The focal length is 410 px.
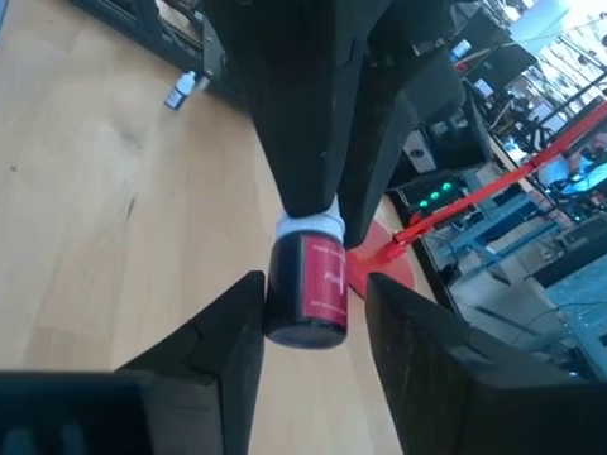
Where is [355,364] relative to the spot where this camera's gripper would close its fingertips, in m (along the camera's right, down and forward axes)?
(0.048, 0.117, 0.299)

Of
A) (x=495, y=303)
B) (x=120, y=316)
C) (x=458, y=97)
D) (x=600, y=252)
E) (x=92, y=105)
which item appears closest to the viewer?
(x=458, y=97)

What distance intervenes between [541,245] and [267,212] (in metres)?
3.83

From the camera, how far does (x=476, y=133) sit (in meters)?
0.21

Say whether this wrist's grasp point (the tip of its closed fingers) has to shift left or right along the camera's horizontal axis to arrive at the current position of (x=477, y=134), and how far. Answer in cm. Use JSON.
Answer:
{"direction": "right", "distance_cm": 8.4}

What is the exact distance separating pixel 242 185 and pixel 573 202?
3600 mm

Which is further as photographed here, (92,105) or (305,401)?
(92,105)

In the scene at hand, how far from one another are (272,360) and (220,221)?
14.3cm

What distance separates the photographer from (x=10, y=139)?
0.29 meters

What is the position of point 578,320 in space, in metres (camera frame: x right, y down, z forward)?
(1.951, 0.662, 3.032)

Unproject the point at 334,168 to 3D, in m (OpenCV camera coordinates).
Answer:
(0.008, -0.015, 0.106)

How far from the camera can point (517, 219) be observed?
3604mm

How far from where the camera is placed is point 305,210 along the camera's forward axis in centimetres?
10.9

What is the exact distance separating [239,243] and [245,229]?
0.94 inches

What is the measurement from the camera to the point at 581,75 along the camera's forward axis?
377.7cm

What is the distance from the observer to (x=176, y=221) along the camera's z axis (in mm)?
359

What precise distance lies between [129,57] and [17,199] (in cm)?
27.6

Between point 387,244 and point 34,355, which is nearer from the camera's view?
point 34,355

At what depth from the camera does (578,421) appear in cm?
4.1

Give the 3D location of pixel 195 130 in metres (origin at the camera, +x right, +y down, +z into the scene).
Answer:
(-0.127, -0.113, 0.472)

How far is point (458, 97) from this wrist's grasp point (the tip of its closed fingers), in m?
0.10

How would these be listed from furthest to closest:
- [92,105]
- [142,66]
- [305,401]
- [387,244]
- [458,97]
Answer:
[387,244] → [142,66] → [92,105] → [305,401] → [458,97]

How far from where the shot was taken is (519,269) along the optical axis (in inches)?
148.33

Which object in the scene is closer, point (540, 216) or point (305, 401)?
point (305, 401)

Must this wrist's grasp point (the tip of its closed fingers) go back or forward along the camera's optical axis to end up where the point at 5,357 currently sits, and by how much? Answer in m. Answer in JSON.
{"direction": "forward", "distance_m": 0.097}

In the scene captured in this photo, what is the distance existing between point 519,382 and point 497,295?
3942mm

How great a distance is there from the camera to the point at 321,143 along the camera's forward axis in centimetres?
10.2
